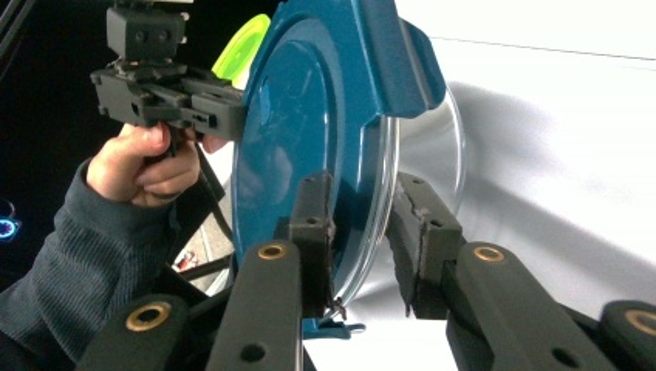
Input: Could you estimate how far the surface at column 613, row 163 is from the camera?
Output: 5.4 inches.
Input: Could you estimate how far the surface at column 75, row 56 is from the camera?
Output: 38.7 inches.
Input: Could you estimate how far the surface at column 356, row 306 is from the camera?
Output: 7.6 inches.
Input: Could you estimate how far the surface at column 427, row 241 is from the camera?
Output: 2.8 inches.
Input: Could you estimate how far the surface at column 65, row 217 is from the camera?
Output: 12.2 inches.
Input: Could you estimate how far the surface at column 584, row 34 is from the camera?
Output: 6.2 inches.
